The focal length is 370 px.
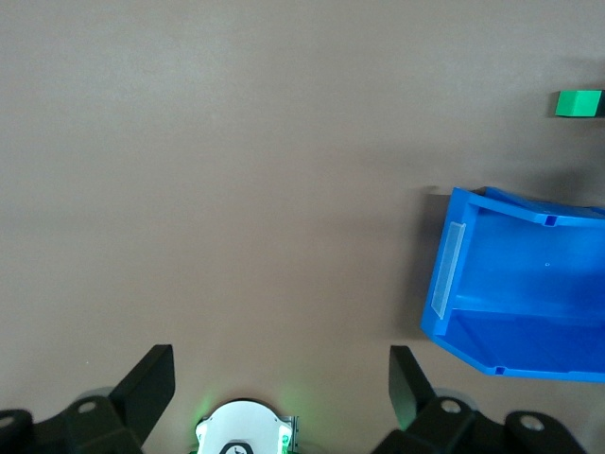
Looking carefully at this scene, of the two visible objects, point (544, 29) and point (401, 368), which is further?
point (544, 29)

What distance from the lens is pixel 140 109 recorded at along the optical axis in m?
0.528

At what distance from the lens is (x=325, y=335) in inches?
25.72

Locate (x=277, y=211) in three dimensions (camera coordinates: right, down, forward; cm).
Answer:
(-4.4, -3.1, 58.0)

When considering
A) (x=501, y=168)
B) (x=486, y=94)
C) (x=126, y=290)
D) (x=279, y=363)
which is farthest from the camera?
(x=279, y=363)

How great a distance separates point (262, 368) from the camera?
0.676 metres

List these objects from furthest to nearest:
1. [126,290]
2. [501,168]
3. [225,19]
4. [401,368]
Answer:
[126,290]
[501,168]
[225,19]
[401,368]

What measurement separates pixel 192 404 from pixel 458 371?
0.511 meters

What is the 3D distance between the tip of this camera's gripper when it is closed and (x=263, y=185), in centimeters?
42.7

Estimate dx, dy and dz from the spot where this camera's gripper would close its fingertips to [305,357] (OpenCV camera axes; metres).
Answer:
(0.011, 0.168, 0.504)

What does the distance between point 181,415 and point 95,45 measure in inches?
25.70

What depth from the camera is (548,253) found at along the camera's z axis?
0.608m

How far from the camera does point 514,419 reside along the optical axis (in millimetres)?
98

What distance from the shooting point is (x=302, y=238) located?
0.595 meters

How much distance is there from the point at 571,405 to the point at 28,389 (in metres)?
1.043

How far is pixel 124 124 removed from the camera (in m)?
0.534

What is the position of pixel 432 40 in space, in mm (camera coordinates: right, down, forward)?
(176, -264, 503)

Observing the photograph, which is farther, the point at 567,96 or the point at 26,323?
the point at 26,323

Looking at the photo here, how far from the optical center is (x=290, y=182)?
565 millimetres

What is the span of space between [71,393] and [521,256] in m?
0.854

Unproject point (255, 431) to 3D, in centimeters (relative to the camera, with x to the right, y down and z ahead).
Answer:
(-9.2, 37.3, 67.7)

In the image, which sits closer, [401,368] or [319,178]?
[401,368]

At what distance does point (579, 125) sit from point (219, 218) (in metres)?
0.564

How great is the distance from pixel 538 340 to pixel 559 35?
1.492ft

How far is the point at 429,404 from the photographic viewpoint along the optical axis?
0.110m

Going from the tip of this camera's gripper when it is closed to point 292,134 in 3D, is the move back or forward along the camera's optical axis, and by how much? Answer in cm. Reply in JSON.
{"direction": "forward", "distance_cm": 37.8}

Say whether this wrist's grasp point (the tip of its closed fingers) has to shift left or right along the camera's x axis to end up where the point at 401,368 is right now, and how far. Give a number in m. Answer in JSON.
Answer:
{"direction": "right", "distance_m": 0.045}
